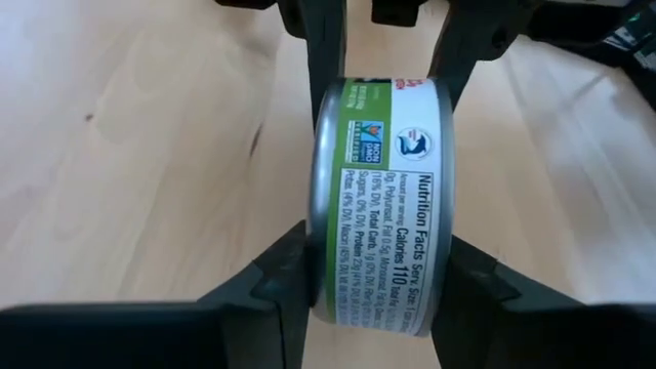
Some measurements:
Test: the tuna tin width greater than 0.08 meters?
=> no
I'm curious how long the tuna tin is. Use meters.
=> roughly 0.070 meters
